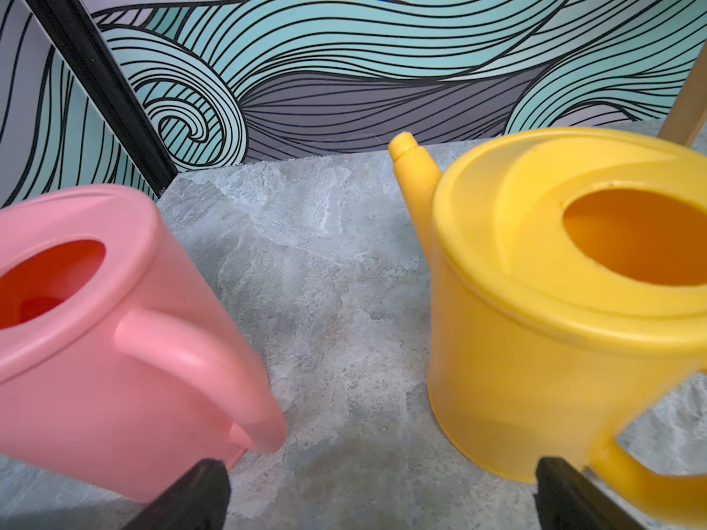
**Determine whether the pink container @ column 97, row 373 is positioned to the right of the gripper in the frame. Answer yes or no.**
No.

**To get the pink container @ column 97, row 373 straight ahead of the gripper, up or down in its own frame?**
Up.

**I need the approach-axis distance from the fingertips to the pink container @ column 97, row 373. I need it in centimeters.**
1.6 cm.

